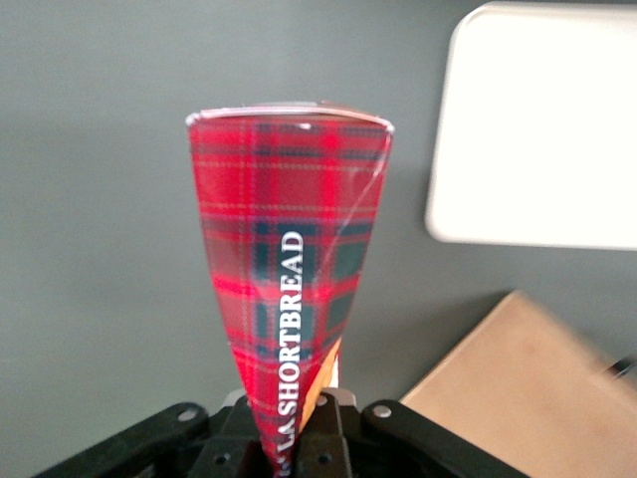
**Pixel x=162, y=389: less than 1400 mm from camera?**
Yes.

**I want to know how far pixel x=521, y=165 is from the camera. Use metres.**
Approximately 0.473 m.

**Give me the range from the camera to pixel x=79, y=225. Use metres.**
Approximately 0.514 m.

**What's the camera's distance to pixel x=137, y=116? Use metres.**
Approximately 0.461 m.

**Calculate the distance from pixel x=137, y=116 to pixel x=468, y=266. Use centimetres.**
Approximately 46.4 cm.

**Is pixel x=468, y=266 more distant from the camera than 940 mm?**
No.

